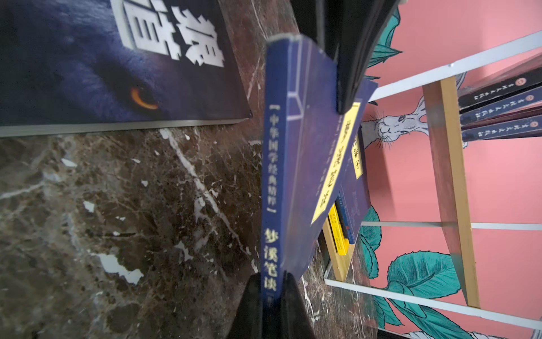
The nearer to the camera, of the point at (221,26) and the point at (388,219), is the point at (221,26).
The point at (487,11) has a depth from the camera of 376 millimeters.
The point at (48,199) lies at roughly 104 millimeters from the camera.
